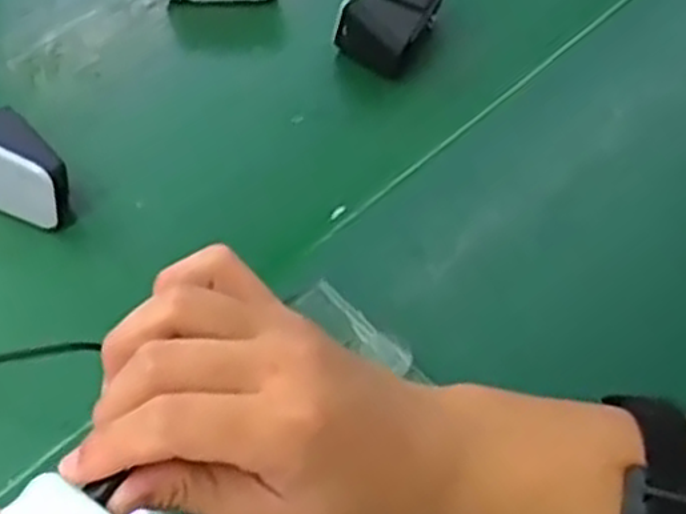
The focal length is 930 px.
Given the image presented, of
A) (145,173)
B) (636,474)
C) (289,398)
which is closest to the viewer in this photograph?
(289,398)

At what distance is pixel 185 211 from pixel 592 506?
0.25 meters

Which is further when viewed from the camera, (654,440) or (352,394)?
(654,440)

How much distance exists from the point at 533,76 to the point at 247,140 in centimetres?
16.5

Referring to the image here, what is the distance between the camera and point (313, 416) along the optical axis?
303 mm

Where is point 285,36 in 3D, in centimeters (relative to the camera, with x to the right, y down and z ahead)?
(-3.5, -13.2, 55.6)

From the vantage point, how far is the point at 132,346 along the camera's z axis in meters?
0.32

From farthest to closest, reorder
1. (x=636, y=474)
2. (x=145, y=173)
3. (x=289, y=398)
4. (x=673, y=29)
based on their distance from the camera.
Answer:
(x=673, y=29) > (x=145, y=173) > (x=636, y=474) > (x=289, y=398)

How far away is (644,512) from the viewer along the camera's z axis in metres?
0.34

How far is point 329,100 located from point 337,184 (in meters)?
0.06

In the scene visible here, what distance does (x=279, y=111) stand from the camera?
1.688 feet

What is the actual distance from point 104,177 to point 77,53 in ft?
0.32

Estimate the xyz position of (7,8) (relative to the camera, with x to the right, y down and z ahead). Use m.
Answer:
(-0.210, -0.155, 0.569)

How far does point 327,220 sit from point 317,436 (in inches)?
7.89

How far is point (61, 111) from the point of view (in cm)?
52.3

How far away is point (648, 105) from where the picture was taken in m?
0.52

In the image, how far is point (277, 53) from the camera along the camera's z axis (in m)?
0.54

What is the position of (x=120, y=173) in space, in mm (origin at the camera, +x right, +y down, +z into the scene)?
(-120, -45, 497)

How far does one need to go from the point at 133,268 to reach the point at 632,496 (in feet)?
0.84

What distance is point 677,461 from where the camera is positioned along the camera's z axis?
1.155 feet

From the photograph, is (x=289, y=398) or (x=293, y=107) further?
(x=293, y=107)

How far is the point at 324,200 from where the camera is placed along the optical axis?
0.49 meters

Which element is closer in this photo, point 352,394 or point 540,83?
point 352,394
